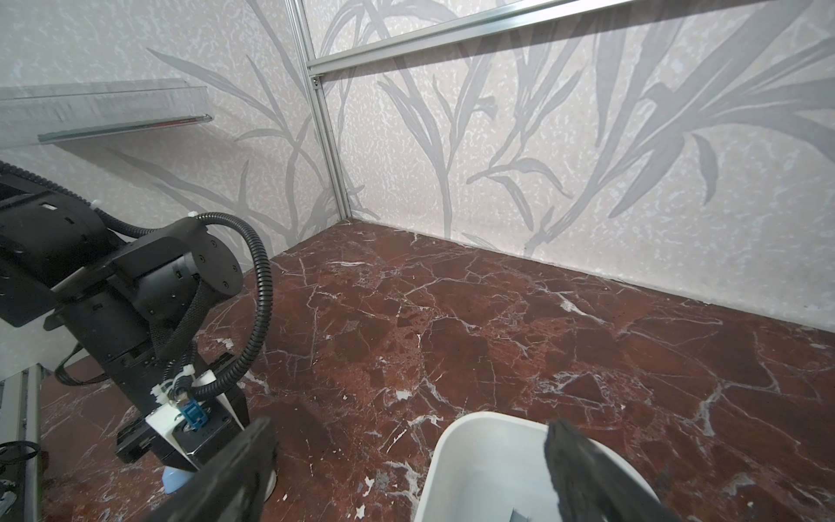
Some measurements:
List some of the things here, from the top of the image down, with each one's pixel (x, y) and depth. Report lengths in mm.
- gray wall shelf: [118, 112]; 484 mm
- white plastic bin: [484, 466]; 289 mm

